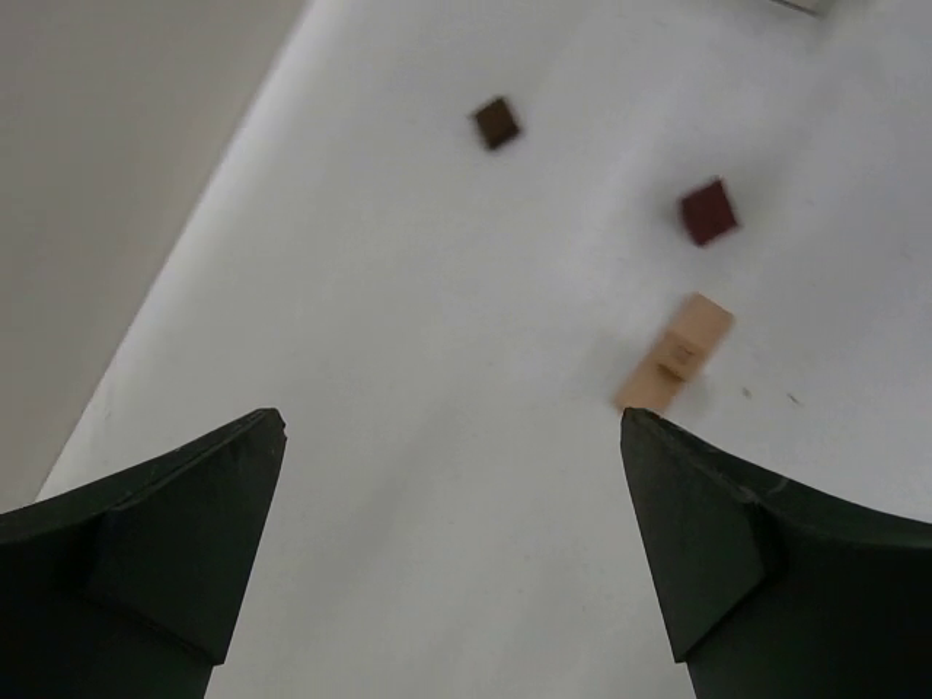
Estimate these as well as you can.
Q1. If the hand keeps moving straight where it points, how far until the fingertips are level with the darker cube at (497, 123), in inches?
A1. 13 inches.

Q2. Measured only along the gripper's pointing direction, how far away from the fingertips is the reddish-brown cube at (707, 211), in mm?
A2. 226 millimetres.

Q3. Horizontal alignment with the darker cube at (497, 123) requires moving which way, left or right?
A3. Right.

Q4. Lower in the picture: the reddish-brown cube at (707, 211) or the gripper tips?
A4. The gripper tips.

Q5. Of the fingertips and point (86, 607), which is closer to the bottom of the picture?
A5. Point (86, 607).

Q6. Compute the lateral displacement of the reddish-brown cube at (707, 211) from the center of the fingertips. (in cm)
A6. 16 centimetres right.

